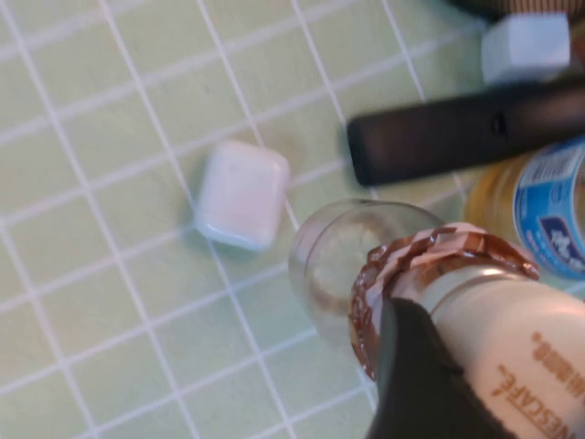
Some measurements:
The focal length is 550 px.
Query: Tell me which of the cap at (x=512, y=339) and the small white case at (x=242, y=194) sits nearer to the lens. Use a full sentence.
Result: Between the cap at (x=512, y=339) and the small white case at (x=242, y=194), the one closer to the camera is the cap.
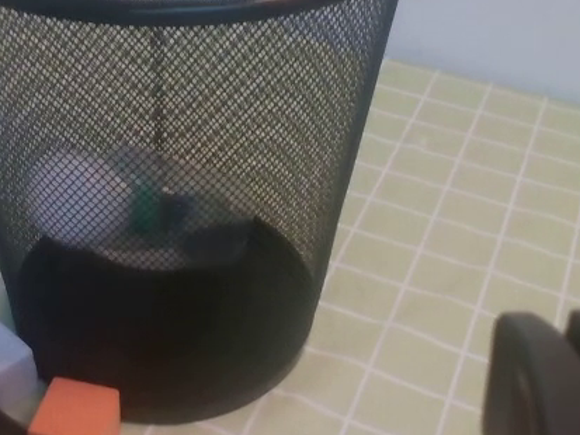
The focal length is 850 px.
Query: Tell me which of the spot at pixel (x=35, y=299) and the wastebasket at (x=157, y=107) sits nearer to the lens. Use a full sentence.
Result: Between the spot at pixel (x=35, y=299) and the wastebasket at (x=157, y=107), the one closer to the camera is the wastebasket at (x=157, y=107).
